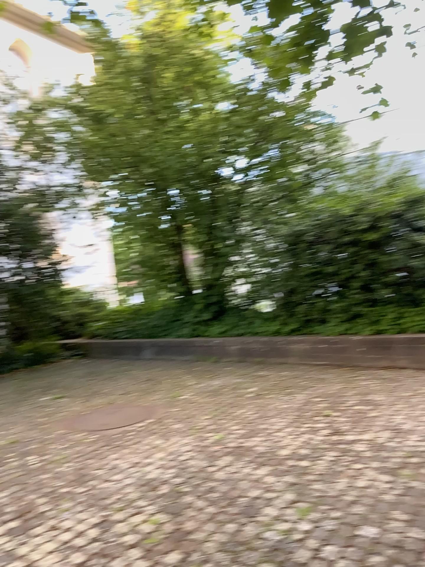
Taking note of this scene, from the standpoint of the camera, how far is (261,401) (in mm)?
4523

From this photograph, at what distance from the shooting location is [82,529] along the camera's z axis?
2480mm

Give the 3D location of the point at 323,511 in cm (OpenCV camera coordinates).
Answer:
(58, 121, 244)

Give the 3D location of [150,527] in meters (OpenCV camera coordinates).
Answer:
(-0.32, 1.29, 2.44)

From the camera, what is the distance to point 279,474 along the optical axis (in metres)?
2.91

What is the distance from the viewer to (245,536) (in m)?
2.29

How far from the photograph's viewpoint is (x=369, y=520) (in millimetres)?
2322

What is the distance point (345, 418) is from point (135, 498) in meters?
1.85

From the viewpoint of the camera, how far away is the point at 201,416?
4.21 meters

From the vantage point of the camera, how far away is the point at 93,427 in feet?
13.6

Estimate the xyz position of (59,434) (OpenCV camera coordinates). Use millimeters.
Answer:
(-1304, 1346, 4059)

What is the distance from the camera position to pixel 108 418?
4.39 m

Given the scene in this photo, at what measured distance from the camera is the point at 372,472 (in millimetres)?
2836

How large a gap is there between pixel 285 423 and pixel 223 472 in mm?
963
